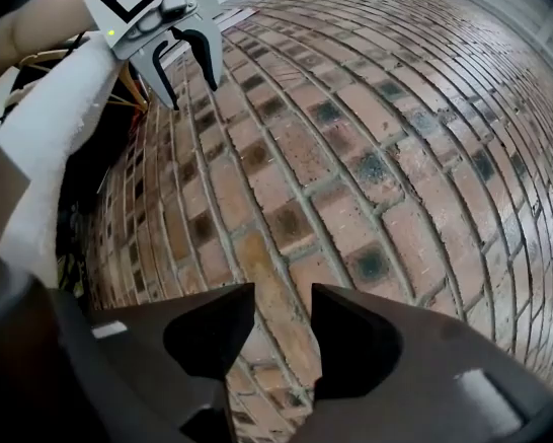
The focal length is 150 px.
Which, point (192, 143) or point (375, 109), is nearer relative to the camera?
point (375, 109)

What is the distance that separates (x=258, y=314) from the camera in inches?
7.38

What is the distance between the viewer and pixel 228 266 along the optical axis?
20.7 cm

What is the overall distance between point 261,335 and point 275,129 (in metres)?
0.291

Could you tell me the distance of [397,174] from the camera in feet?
0.489

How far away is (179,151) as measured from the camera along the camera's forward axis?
269 mm

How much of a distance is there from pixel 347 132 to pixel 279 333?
0.278 metres

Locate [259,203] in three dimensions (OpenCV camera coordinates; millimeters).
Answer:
(-22, -24, 200)

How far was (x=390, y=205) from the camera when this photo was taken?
15.0 cm

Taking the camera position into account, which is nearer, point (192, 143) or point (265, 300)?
point (265, 300)

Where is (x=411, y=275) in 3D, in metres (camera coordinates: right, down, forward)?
(0.153, 0.064, 0.136)

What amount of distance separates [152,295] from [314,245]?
13.47 inches

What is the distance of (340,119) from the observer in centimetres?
17.6

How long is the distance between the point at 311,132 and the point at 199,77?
0.407m

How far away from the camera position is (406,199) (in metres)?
0.144

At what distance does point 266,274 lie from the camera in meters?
0.189

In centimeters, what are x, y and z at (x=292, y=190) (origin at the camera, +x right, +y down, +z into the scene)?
(2.0, -3.9, 18.8)

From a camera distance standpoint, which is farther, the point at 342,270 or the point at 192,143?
the point at 192,143

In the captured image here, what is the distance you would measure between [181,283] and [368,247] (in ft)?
0.936

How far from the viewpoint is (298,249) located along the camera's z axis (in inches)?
7.07

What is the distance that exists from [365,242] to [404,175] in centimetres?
9.6
